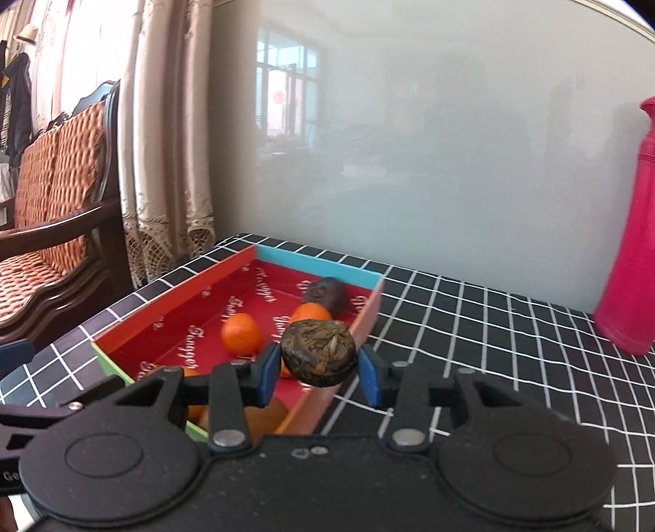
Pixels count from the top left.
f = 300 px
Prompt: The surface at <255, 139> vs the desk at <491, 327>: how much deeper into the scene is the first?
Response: The surface at <255, 139> is farther from the camera than the desk at <491, 327> by 21.7 centimetres.

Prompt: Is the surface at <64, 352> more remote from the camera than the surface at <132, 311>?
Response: No

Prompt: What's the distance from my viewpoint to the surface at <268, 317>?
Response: The surface at <268, 317> has a depth from the camera of 33.9 centimetres.

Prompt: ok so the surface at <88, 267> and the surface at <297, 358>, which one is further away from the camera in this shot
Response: Of the surface at <88, 267> and the surface at <297, 358>, the one sitting further away is the surface at <88, 267>.

